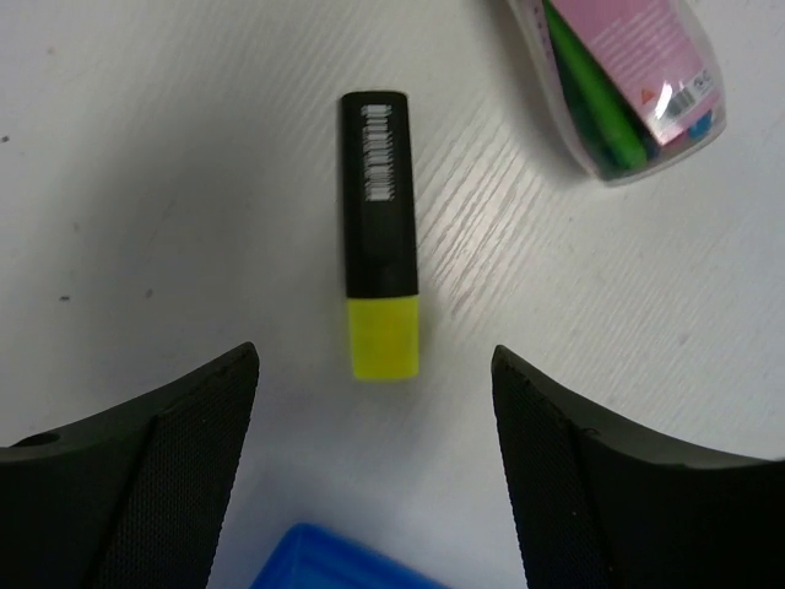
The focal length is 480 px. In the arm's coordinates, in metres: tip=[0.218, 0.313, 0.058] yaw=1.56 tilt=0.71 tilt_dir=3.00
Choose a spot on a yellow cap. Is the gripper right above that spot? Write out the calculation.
Yellow cap: pixel (384, 339)
Spot straight below the gripper: (366, 332)
Offset right in the picture: about 0.007 m
Offset up in the picture: about -0.003 m
Picture right, in the arm's axes = (cos(yaw), sin(yaw)) = (cos(1.56), sin(1.56)) = (0.011, 1.000)
Picture up, in the arm's axes = (-sin(yaw), cos(yaw)) = (-1.000, 0.011)
Move = offset right * picture right + offset up * picture up = 0.007 * (0.011, 1.000) + (-0.003) * (-1.000, 0.011) = (0.003, 0.007) m
Goal = tip + move = (0.218, 0.313) + (0.003, 0.007) = (0.221, 0.320) m
Length of the move = sqrt(0.003^2 + 0.007^2) = 0.008 m
Lined up (within 0.02 m)? 0.008 < 0.02, so yes
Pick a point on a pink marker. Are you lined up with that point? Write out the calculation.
Pink marker: pixel (626, 86)
Spot straight below the gripper: (366, 332)
Offset right in the picture: about 0.076 m
Offset up in the picture: about 0.081 m
Picture right, in the arm's axes = (cos(yaw), sin(yaw)) = (cos(1.56), sin(1.56)) = (0.011, 1.000)
Picture up, in the arm's axes = (-sin(yaw), cos(yaw)) = (-1.000, 0.011)
Move = offset right * picture right + offset up * picture up = 0.076 * (0.011, 1.000) + 0.081 * (-1.000, 0.011) = (-0.080, 0.077) m
Goal = tip + move = (0.218, 0.313) + (-0.080, 0.077) = (0.138, 0.390) m
Length of the move = sqrt((-0.080)^2 + 0.077^2) = 0.111 m
Lined up (within 0.02 m)? 0.111 >= 0.02, so no
